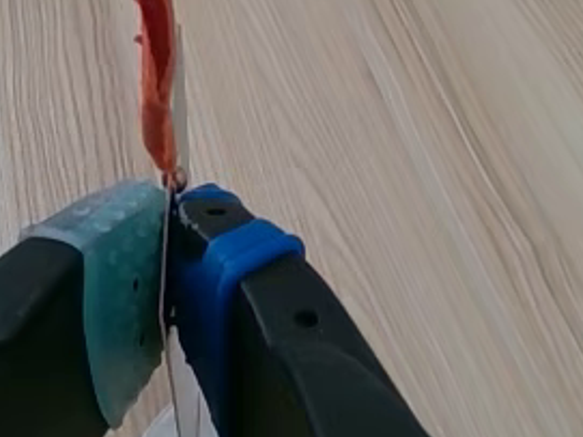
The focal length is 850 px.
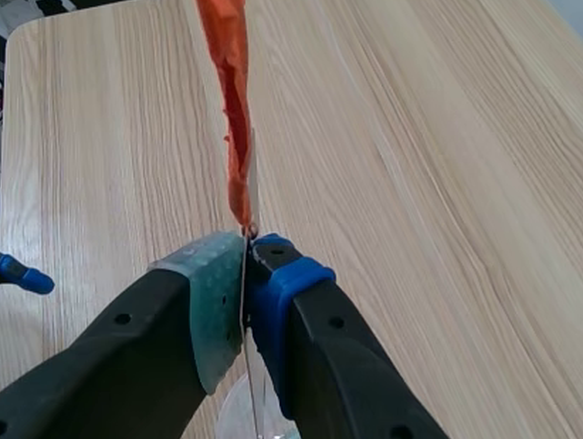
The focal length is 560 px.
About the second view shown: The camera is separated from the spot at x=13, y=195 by 511 mm.
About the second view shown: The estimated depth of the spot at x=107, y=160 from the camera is 527 mm.
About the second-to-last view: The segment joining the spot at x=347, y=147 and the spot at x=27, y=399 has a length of 404 mm.
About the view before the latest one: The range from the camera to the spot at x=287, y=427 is 82 mm.
